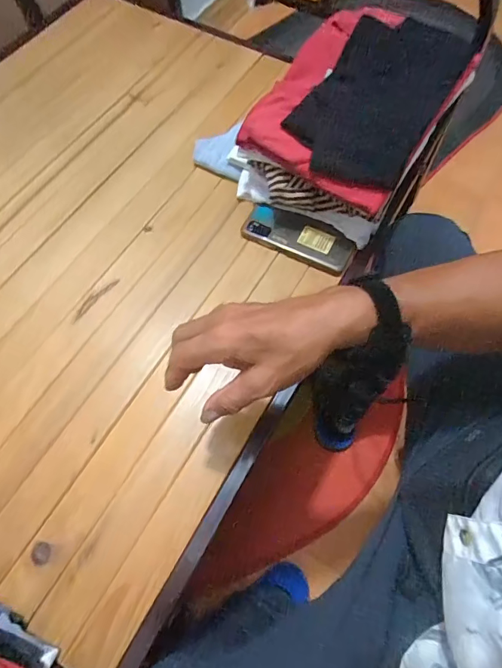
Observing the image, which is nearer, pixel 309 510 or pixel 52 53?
pixel 309 510

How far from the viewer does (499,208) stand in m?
1.264

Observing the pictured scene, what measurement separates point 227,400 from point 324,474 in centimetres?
57.2

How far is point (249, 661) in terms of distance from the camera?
1.414ft

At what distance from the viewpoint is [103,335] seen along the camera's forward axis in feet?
1.933

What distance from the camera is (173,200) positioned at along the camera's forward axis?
678 mm

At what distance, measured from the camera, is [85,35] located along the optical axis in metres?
0.897

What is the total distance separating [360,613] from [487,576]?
0.569 ft

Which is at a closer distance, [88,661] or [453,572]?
[453,572]

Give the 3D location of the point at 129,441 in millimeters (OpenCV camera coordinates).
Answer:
(-144, 127, 515)

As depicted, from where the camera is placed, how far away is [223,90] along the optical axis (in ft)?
3.065

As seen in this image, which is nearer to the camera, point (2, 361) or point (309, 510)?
point (2, 361)

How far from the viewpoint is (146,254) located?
2.087ft

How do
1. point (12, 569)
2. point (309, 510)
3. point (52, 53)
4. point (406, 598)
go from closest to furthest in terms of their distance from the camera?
1. point (406, 598)
2. point (12, 569)
3. point (309, 510)
4. point (52, 53)

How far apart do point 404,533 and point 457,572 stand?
0.396 feet

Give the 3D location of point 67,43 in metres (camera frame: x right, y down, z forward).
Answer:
(-0.393, -0.627, 0.914)

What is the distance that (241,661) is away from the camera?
433 millimetres

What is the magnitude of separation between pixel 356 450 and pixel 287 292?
1.344 feet

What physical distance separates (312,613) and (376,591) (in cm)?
7.3

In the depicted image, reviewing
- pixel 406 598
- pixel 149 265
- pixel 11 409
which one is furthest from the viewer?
pixel 149 265

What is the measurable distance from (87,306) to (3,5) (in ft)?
2.208

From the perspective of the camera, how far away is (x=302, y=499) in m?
0.836

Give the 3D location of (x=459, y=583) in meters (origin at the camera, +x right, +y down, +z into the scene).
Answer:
(0.158, 0.188, 0.314)
